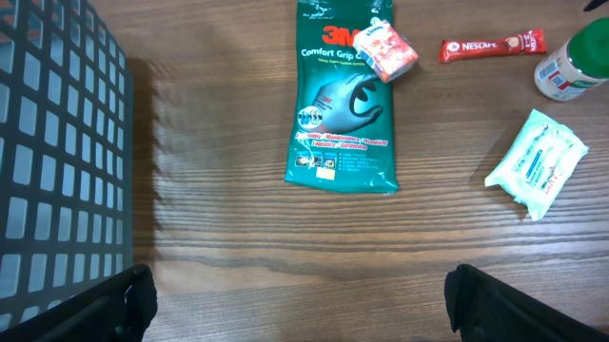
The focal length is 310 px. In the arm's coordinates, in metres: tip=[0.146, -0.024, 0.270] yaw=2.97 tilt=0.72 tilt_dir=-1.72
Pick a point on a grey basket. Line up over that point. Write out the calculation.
Grey basket: at (67, 80)
Spot straight below the gripper: (307, 262)
Gap right in the picture ≈ -0.208 m
Gap up in the picture ≈ 0.152 m
Picture right, in the arm's axes = (cos(yaw), sin(yaw)) = (cos(2.97), sin(2.97)) = (-0.985, 0.171)
Picture up, in the arm's axes = (-sin(yaw), cos(yaw)) = (-0.171, -0.985)
Move = gap right × picture right + gap up × picture up = -0.208 × (-0.985, 0.171) + 0.152 × (-0.171, -0.985) = (0.179, -0.185) m
New position = tip + move = (0.146, -0.024) + (0.179, -0.185) = (0.325, -0.209) m
Distance to move = √(0.179² + (-0.185)²) = 0.257 m
Lined up before the move (within 0.02 m)? 0.257 ≥ 0.02, so no
